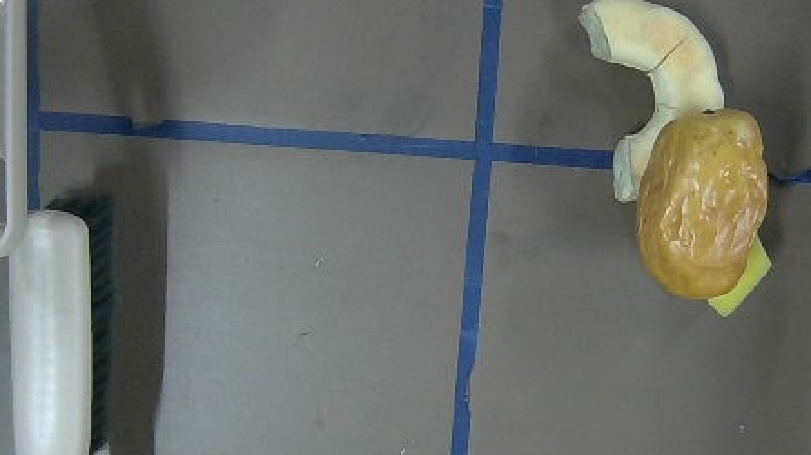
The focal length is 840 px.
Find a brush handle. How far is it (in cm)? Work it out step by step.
Position in the image: (51, 258)
Endpoints: (17, 447), (88, 448)
Span in pixels = sqrt((88 - 17)^2 + (448 - 447)^2) = 71 px
Physical span: about 3.4 cm
Depth = focal length * physical span / span in pixels = 840 * 3.4 / 71 = 40.2 cm
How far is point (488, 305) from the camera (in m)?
0.468
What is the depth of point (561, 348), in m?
0.473
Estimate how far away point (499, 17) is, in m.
0.445
